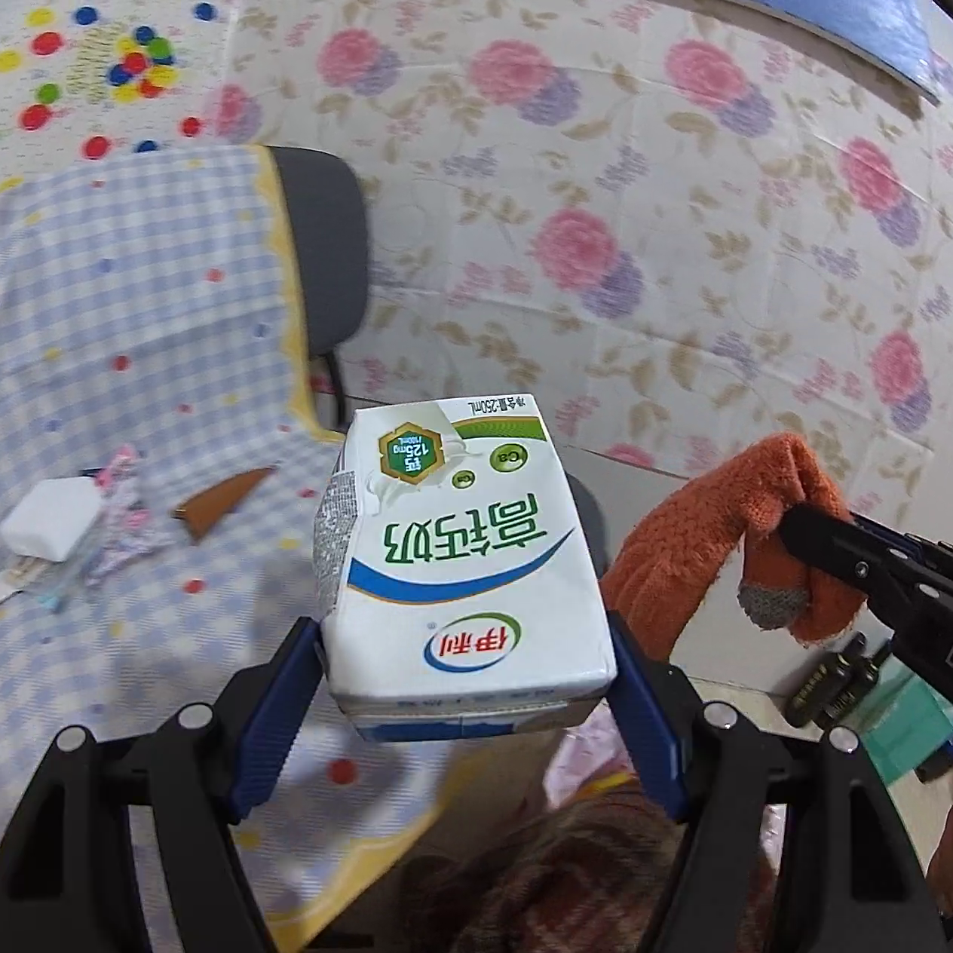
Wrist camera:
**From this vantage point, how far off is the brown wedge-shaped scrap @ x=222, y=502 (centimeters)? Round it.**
36 centimeters.

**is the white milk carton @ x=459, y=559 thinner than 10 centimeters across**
Yes.

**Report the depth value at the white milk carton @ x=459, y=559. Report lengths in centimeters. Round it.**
12 centimeters.

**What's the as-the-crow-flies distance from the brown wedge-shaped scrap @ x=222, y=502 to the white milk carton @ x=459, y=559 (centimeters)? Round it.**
32 centimeters.

